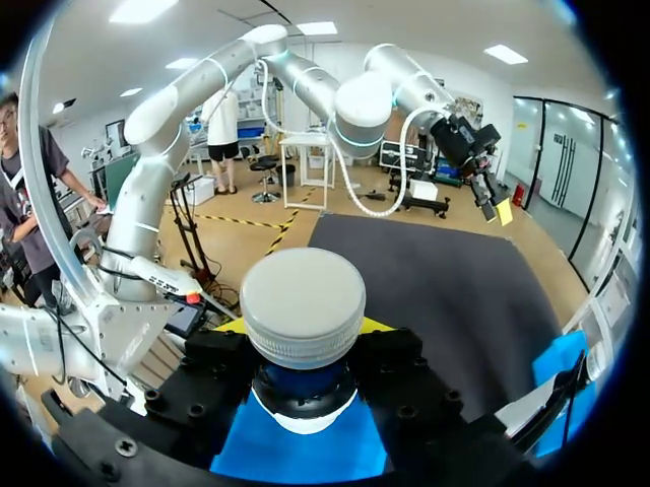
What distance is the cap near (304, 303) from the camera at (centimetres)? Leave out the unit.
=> 7.1
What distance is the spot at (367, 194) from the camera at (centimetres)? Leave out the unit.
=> 260.9
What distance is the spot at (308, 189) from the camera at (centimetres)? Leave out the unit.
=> 274.5
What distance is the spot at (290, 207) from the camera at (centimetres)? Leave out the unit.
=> 229.0
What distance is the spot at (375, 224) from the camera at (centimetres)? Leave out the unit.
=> 56.6
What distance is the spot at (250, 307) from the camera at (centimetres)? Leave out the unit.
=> 6.9
